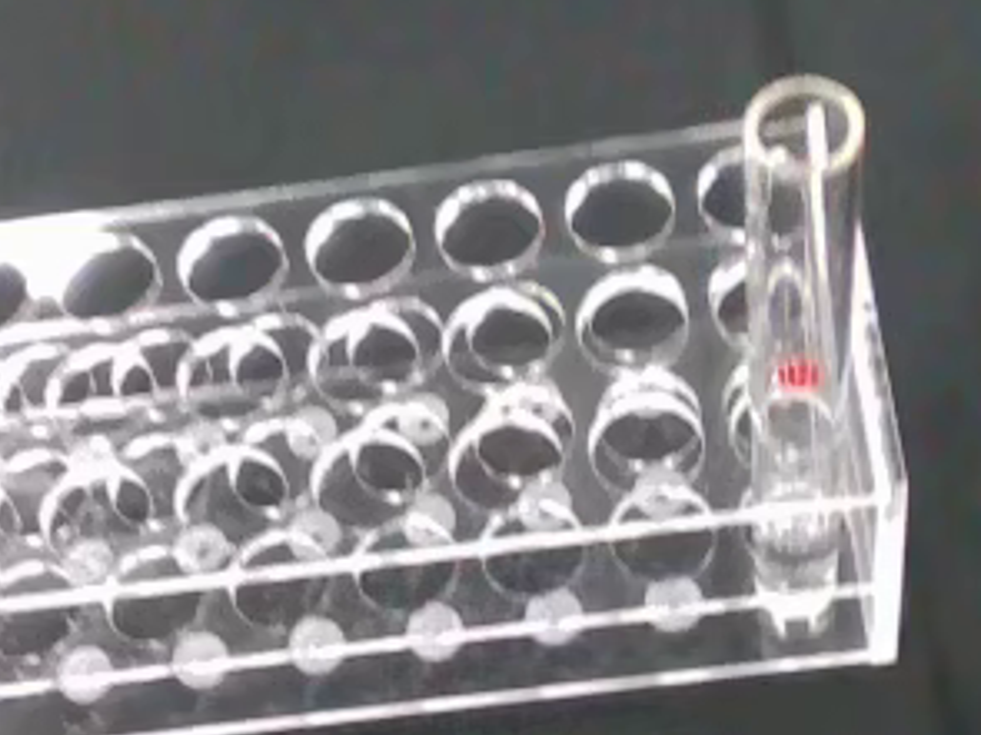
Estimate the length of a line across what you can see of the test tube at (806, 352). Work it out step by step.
Real size ≈ 1.5 cm
Edges: (749, 352), (846, 352)
Size in the image = 846 − 749 = 97 px
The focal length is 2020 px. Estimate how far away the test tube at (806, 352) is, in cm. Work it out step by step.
Depth = focal length × real size ÷ size in the image = 2020 × 1.5 ÷ 97 = 31.2 cm
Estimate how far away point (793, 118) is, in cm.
28.5
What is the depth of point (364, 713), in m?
0.404
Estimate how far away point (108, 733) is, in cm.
40.9
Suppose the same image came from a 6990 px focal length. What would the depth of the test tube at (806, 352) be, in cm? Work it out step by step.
Depth = focal length × real size ÷ size in the image = 6990 × 1.5 ÷ 97 = 108.1 cm
